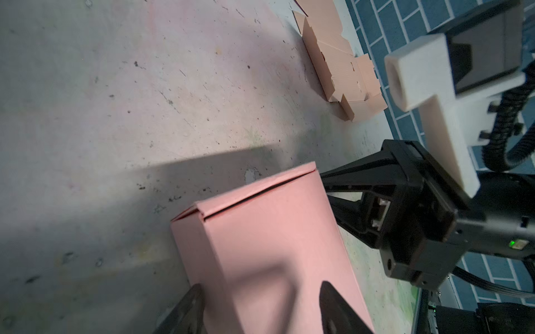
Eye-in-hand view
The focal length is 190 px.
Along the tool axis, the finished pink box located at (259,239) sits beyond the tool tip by 0.011 metres.
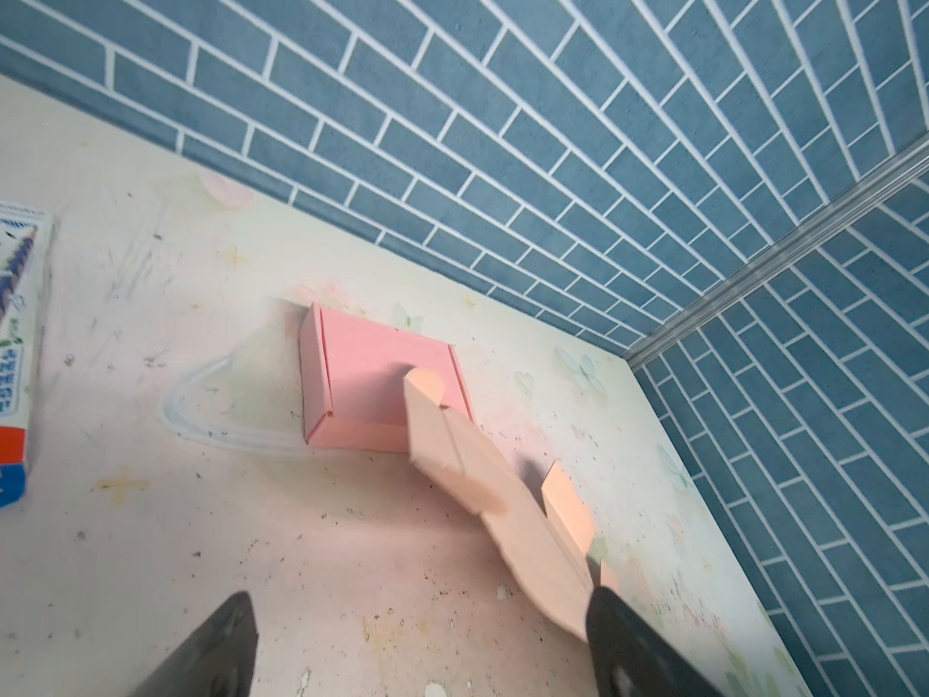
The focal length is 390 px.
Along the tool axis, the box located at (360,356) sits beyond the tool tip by 0.244 metres.
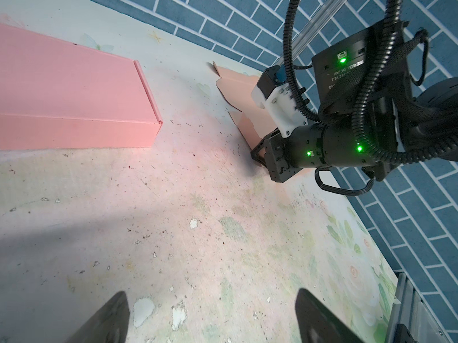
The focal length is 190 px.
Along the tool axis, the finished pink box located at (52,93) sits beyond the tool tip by 0.134 metres.
